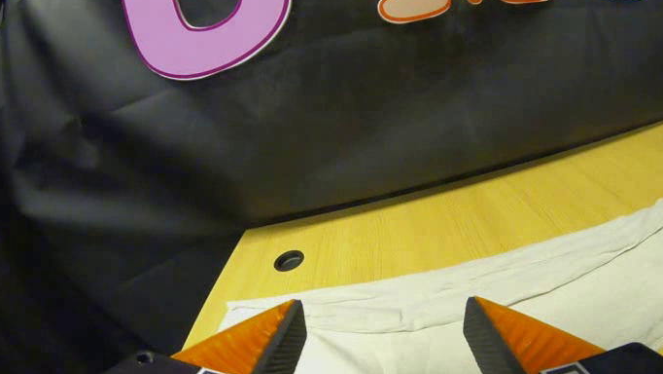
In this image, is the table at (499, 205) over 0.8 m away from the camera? No
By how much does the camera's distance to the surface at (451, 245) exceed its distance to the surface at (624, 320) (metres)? By about 0.233 m.
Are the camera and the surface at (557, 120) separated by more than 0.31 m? Yes
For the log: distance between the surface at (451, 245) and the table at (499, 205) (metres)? Just about 0.123 m.
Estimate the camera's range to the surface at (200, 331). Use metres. 0.391 m or so.
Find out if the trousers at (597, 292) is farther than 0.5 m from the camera No
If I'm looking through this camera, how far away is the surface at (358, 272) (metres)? It's 0.421 m away.
